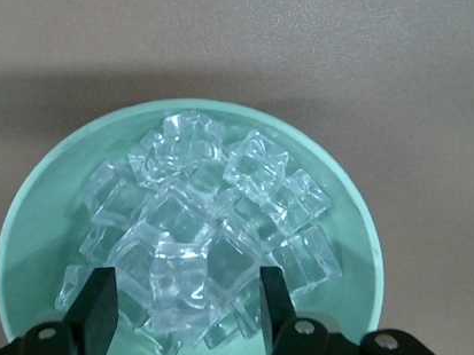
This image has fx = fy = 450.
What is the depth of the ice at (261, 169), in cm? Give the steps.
Physical span ≈ 2.1 cm
Edge pixels: (234, 149), (278, 182)
Span in the image = √((278 - 234)² + (182 - 149)²) = 55 px
Distance = focal length × physical span / span in the image = 450 × 2.1 / 55 = 17.2 cm
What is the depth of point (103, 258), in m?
0.18
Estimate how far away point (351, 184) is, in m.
0.14
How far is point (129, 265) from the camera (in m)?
0.17
